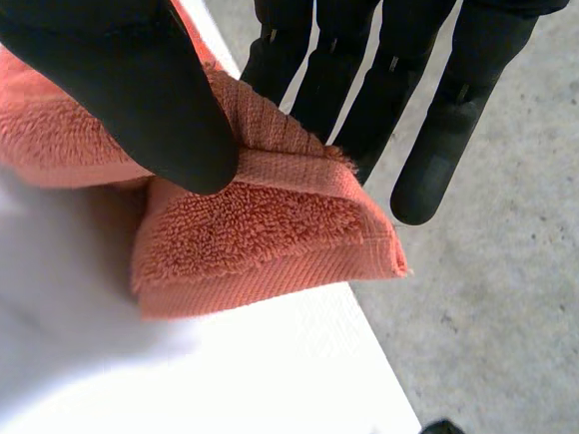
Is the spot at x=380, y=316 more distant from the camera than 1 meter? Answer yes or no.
no
